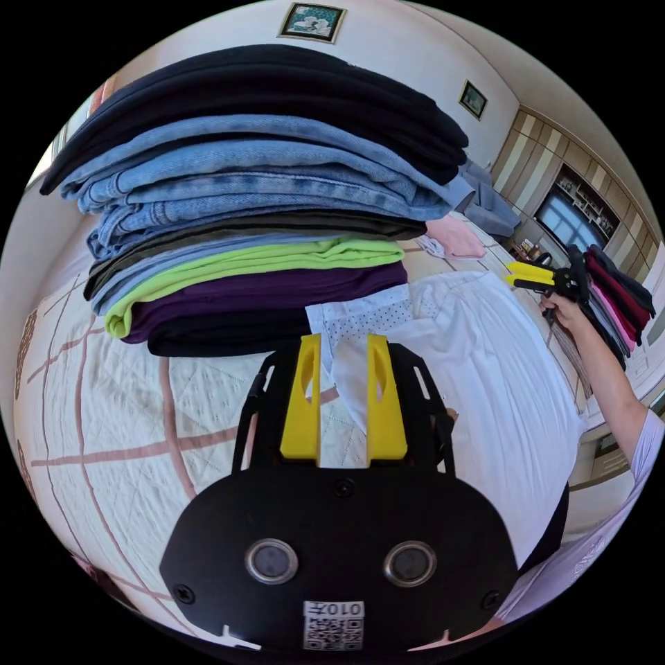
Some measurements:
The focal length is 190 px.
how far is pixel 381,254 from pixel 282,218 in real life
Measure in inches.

Best guess: 4.5 in.

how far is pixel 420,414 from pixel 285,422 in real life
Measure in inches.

Best guess: 2.2 in.

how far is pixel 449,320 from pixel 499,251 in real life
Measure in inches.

Best guess: 26.8 in.

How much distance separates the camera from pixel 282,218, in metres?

Roughly 0.138 m from the viewpoint.

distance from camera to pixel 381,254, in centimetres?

About 20.4 cm.

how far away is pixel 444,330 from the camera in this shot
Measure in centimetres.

Roughly 26.6 cm.

